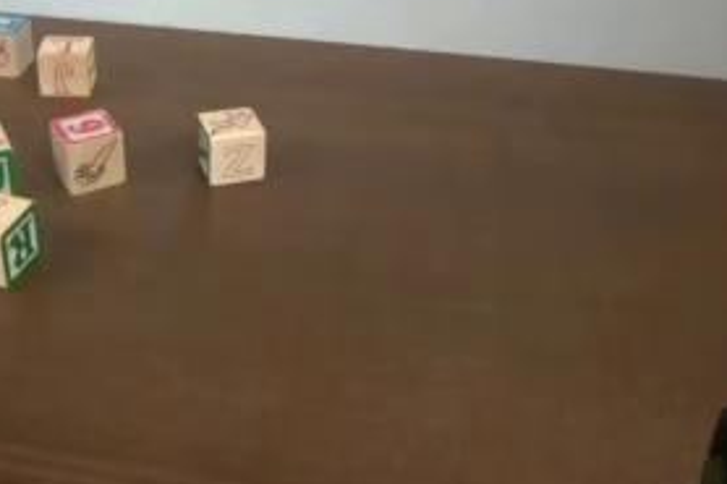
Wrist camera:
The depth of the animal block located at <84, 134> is 432 mm.
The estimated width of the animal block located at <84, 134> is 34 mm.
